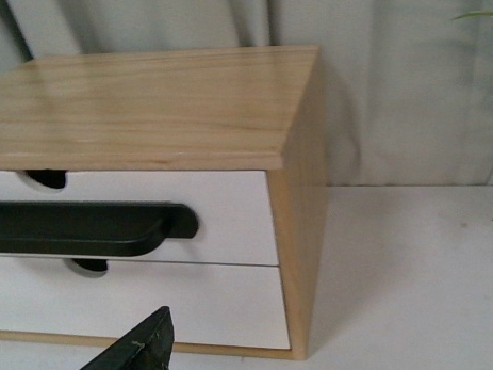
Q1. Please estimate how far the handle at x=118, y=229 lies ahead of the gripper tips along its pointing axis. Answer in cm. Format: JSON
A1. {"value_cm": 16.5}

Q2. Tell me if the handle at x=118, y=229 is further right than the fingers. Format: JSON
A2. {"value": false}

